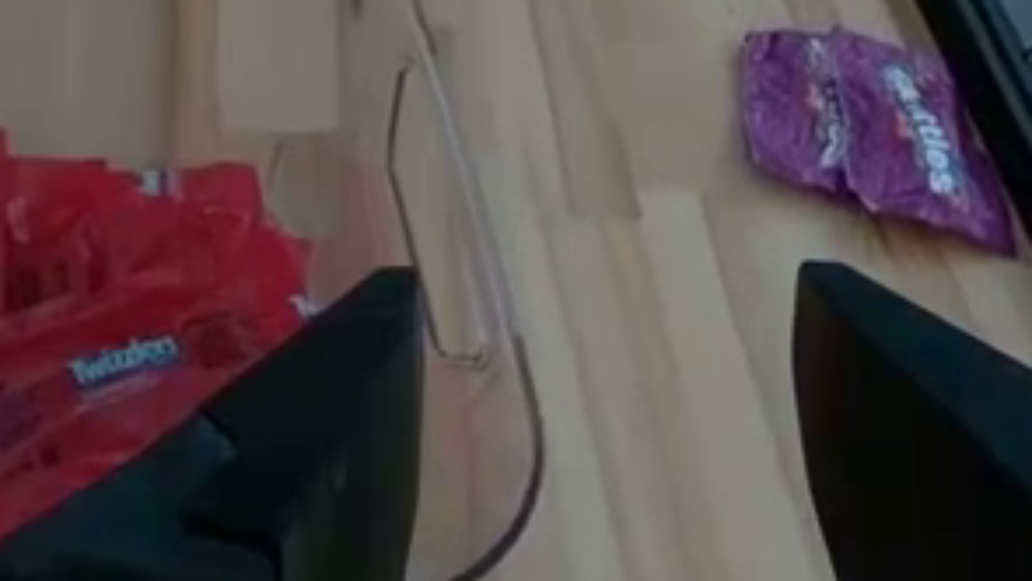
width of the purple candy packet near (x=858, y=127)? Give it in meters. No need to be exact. 0.10
